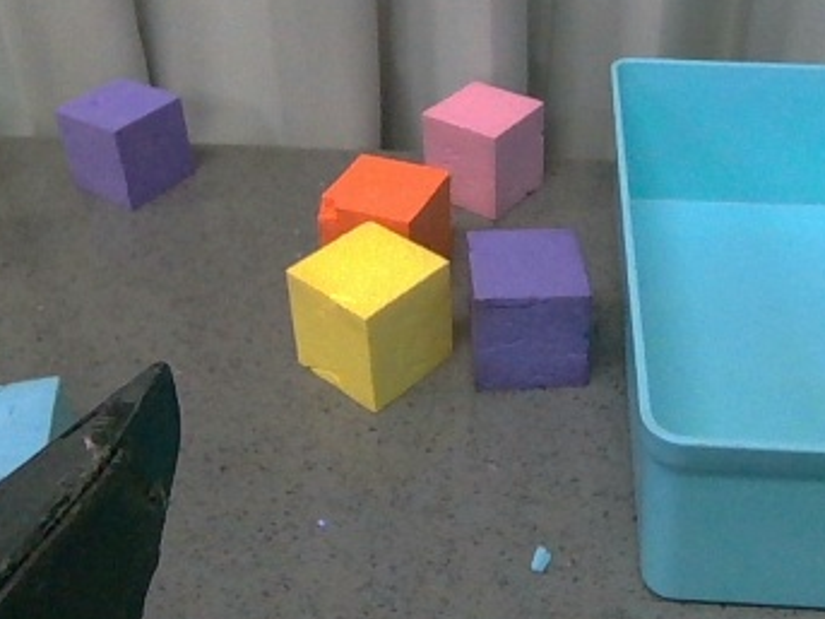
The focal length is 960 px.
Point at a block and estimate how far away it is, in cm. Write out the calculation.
Location: (369, 297)
Edges: (328, 246), (421, 377)
Size in the image = √((421 - 328)² + (377 - 246)²) = 161 px
Real size ≈ 8.3 cm
Distance = focal length × real size / size in the image = 960 × 8.3 / 161 = 49.5 cm
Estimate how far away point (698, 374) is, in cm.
50.2
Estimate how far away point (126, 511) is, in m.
0.087
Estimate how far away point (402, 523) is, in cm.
42.3
